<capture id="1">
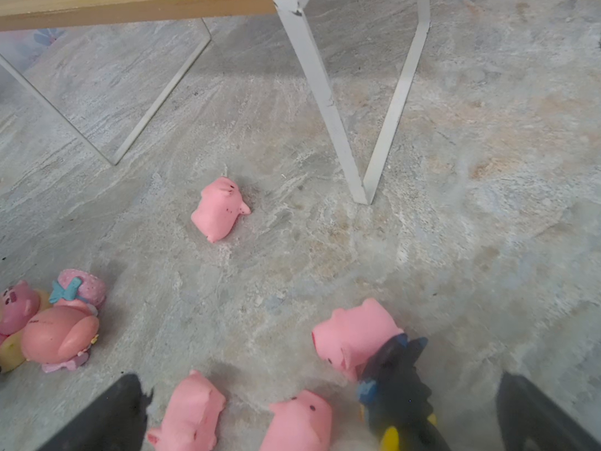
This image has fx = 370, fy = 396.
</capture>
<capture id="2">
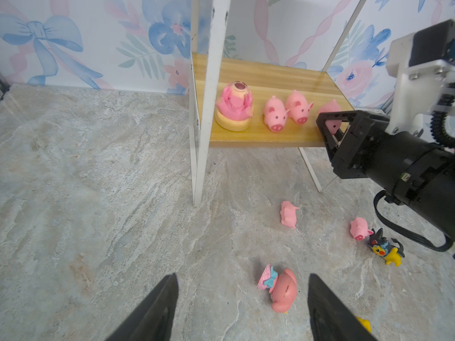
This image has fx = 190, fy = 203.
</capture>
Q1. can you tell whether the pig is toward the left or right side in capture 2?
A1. right

